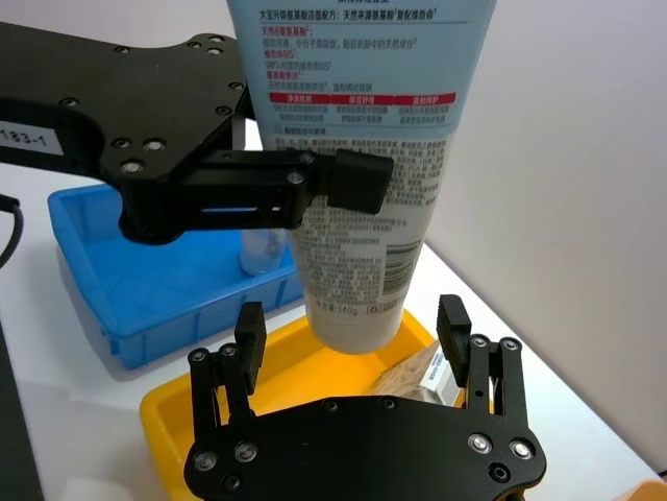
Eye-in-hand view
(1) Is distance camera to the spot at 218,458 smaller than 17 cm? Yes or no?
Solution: yes
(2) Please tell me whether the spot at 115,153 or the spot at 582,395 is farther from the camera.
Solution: spot at 582,395
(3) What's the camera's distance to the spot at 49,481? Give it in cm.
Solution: 28.7
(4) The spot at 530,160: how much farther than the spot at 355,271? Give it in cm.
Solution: 30.0
